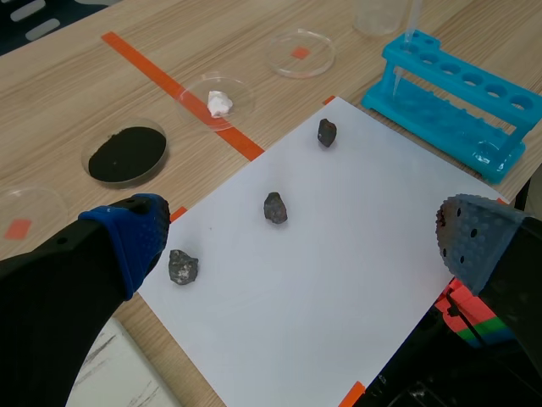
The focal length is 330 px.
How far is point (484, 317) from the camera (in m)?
0.246
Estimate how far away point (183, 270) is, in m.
0.267
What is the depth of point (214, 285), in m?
0.275
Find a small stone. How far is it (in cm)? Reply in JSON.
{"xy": [183, 266], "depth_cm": 26.7}
